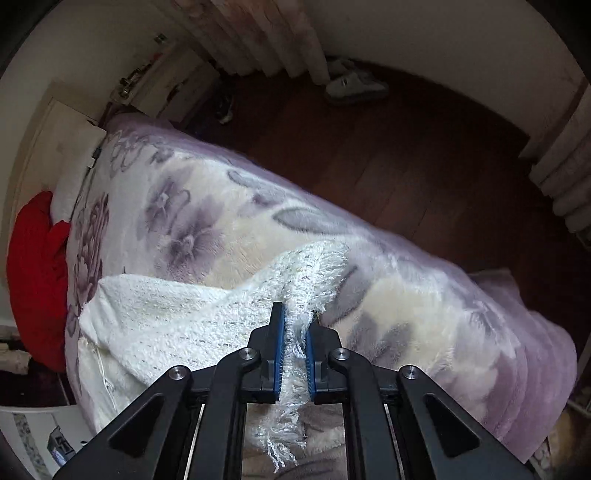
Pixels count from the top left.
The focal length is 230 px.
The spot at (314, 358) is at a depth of 8.2 cm.
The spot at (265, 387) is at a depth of 6.8 cm.
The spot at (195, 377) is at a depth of 6.9 cm.
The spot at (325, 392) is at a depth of 6.8 cm.
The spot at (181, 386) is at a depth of 6.1 cm.
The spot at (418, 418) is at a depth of 4.5 cm.
